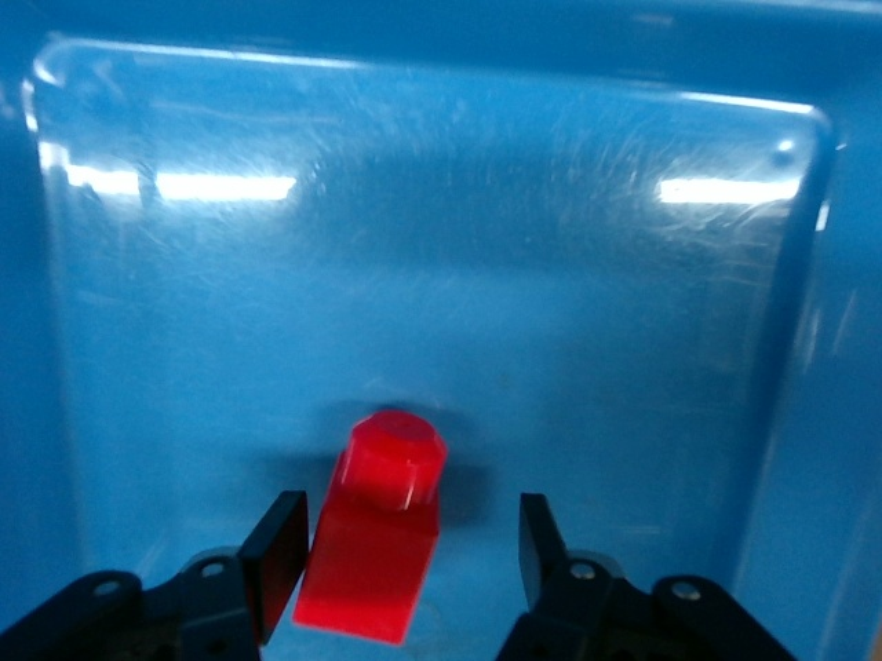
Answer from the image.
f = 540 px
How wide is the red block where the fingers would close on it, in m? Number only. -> 0.030
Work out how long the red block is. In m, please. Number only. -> 0.059
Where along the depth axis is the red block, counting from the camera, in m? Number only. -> 0.131
